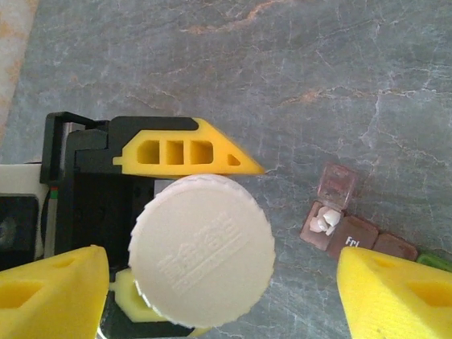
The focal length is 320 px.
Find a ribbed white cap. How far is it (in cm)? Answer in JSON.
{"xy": [203, 251], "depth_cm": 8.7}
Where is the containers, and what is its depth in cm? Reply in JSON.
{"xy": [363, 234], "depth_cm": 24.8}
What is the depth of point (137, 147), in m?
0.138
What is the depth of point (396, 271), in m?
0.074
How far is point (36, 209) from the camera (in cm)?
11.2
